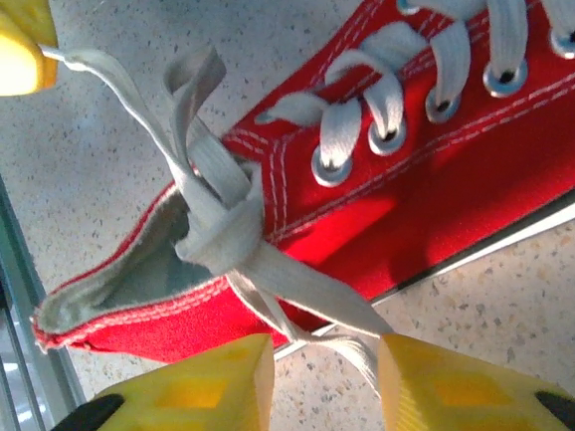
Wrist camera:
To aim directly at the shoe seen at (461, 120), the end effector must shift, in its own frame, up.
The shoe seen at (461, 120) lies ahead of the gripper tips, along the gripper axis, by 25 mm.
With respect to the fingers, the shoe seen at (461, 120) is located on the right.
